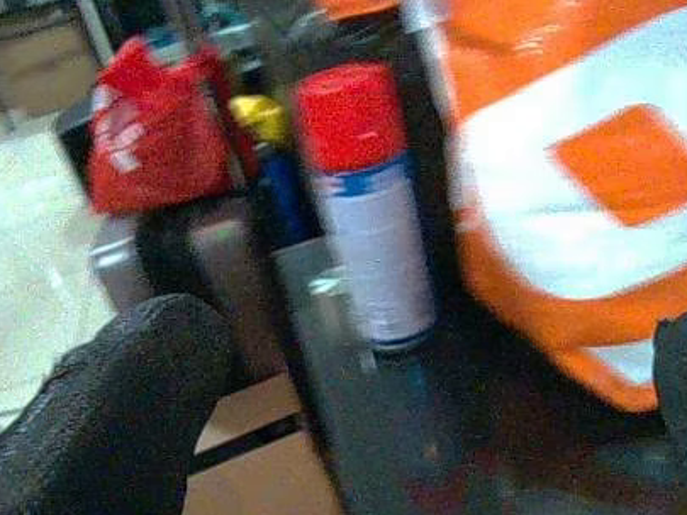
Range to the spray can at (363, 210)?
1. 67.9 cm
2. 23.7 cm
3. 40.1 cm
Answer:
3. 40.1 cm
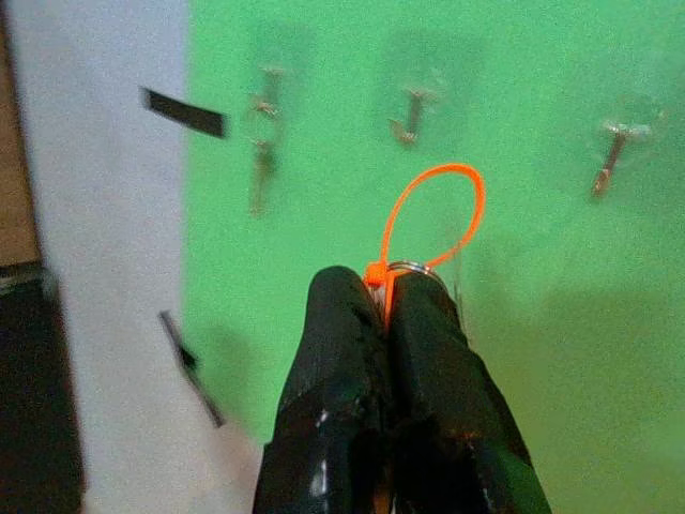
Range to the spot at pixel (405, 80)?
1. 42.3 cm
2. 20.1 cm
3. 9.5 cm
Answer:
2. 20.1 cm
